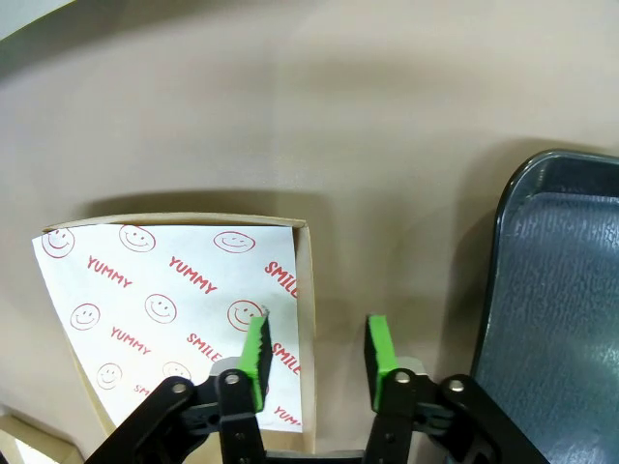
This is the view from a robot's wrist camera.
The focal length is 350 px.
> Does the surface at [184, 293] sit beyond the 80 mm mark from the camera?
Yes
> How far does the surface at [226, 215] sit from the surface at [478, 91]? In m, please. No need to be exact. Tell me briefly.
The straight-line distance between the surface at [478, 91] and the surface at [226, 215] is 0.12 m.
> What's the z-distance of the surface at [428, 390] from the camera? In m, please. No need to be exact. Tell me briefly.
In this image, the depth of the surface at [428, 390] is roughly 0.10 m.
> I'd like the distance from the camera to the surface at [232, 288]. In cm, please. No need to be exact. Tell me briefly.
Measured from the camera, the surface at [232, 288] is 16 cm away.
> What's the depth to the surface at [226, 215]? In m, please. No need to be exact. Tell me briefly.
The camera is separated from the surface at [226, 215] by 0.15 m.
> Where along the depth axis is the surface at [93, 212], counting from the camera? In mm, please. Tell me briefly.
The surface at [93, 212] is at a depth of 164 mm.
